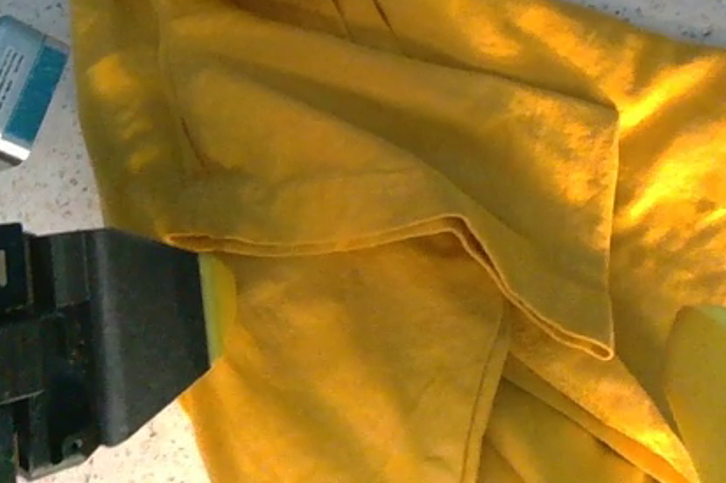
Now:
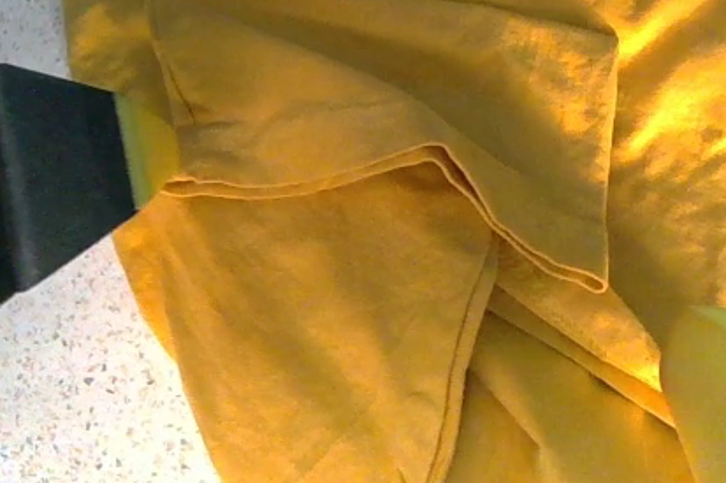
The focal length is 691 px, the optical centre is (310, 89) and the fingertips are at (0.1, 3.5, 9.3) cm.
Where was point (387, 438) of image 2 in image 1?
out of view
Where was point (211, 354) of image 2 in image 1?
[226, 410]
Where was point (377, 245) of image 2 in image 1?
[392, 307]
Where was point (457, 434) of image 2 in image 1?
out of view
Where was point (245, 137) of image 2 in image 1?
[259, 195]
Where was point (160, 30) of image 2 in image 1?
[176, 86]
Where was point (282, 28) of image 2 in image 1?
[297, 90]
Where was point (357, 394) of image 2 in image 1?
[374, 455]
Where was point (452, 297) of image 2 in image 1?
[468, 364]
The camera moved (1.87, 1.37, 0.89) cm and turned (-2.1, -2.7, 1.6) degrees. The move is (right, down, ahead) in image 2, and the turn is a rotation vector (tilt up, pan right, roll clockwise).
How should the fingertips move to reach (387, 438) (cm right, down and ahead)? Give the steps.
Match in image 1: out of view, so can't triangulate
Depth: about 19.9 cm
Right of the camera = (x - centre x) * depth / focal length = (387 - 310) * 19.9 / 691 = 2.2 cm
Down from the camera = (y - centre y) * depth / focal length = (438 - 89) * 19.9 / 691 = 10.1 cm
From the fingertips = (right, down, depth) - fingertips = (2.2, 10.1, 19.9) - (0.1, 3.5, 9.3) = (2.1, 6.6, 10.6) cm
If I closed now, would that point be between the fingertips? no
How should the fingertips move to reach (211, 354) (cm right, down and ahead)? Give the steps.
Match in image 1: (226, 410)
Lens distortion: small
Corrected for the turn = (226, 410) rotated by (2.1, 2.7, -1.6) degrees = (268, 380)
Shift in x = 268 - 211 = 57 px
Pixels from centre = 268 - 310 = -42 px
Depth = (focal length * move right - pixels from centre * move ahead) / shift = (691 * 1.87 - (-42) * 0.89) / 57 = (1292.17 - (-37.38)) / 57 = 1329.55 / 57 = 23.3 cm
Right of the camera = (x - centre x) * depth / focal length = (211 - 310) * 23.3 / 691 = -3.3 cm
Down from the camera = (y - centre y) * depth / focal length = (354 - 89) * 23.3 / 691 = 8.9 cm
From the fingertips = (right, down, depth) - fingertips = (-3.3, 8.9, 23.3) - (0.1, 3.5, 9.3) = (-3.4, 5.4, 14.0) cm
If I closed now, would that point be between the fingertips? no
